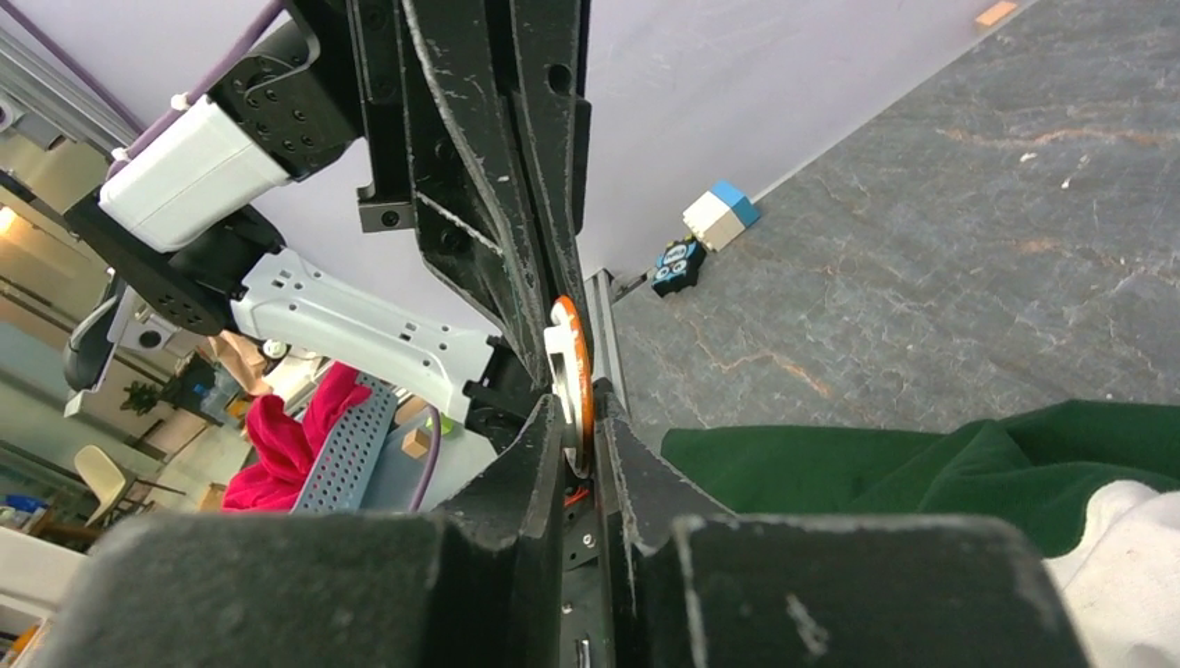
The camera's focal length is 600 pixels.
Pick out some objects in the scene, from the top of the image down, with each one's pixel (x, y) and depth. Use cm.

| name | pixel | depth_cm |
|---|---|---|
| blue and white block | [717, 217] | 63.3 |
| black and blue device | [678, 267] | 64.6 |
| green potted plant | [142, 397] | 509.6 |
| dark green cloth | [1101, 422] | 28.2 |
| red cloth | [288, 448] | 83.4 |
| gray perforated basket | [345, 464] | 80.5 |
| beige chair | [110, 483] | 453.7 |
| white cloth | [1119, 587] | 12.0 |

